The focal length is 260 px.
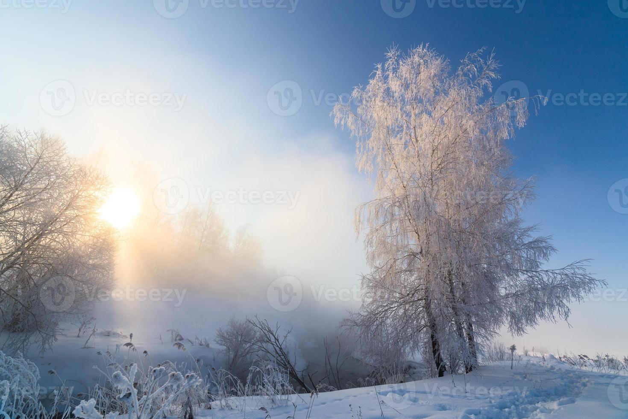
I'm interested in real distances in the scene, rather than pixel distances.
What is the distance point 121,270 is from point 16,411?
24.0 metres

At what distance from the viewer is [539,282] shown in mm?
6309

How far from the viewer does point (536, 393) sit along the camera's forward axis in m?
4.34

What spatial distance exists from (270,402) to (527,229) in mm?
7019

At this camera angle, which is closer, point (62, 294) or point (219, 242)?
point (62, 294)

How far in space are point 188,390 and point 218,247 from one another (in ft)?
111

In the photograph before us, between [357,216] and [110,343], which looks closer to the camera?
[357,216]

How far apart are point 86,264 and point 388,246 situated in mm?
11889

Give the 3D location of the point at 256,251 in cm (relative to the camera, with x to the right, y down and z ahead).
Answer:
(-918, 661, 4188)

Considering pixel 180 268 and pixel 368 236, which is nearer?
pixel 368 236

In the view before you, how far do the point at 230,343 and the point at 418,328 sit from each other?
1170cm

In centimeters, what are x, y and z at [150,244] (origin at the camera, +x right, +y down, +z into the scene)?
(-1651, 351, 2661)

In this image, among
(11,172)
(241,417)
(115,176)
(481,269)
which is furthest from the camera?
(115,176)

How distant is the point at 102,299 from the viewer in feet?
54.6

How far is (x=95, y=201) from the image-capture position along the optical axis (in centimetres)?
1095

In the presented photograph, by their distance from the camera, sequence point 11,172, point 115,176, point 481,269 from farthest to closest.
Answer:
point 115,176
point 11,172
point 481,269

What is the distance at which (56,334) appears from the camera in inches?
411

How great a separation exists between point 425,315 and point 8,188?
1373 cm

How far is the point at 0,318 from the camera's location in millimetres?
9914

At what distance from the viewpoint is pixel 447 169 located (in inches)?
262

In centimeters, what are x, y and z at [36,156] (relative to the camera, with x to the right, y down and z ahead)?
(-998, -190, 951)

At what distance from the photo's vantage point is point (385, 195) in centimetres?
755

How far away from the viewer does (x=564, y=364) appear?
7.75 m
